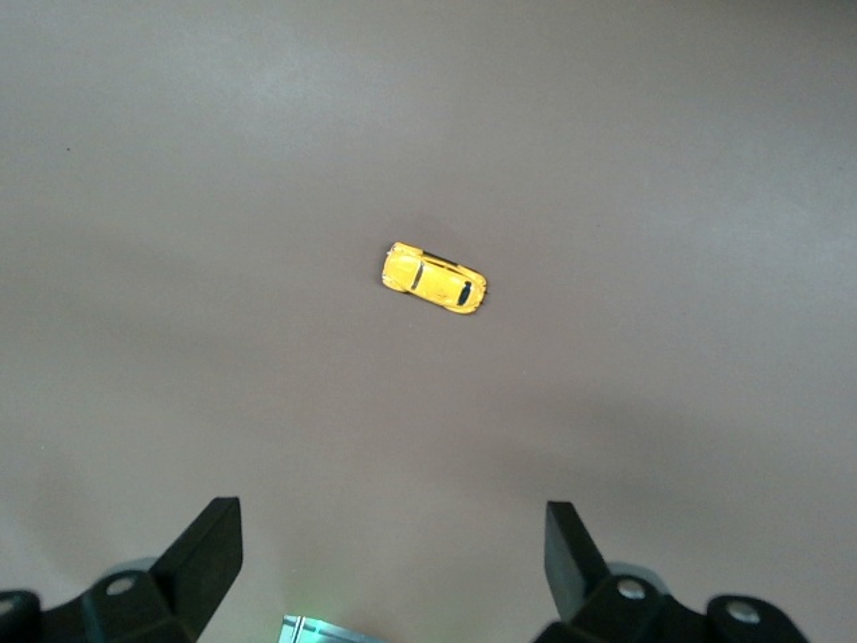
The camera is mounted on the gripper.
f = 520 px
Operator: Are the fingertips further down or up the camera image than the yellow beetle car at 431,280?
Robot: down
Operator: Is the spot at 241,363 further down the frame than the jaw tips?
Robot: no
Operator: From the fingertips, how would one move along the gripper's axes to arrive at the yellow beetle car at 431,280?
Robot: right by 1.4 cm; up by 6.1 cm; forward by 36.4 cm
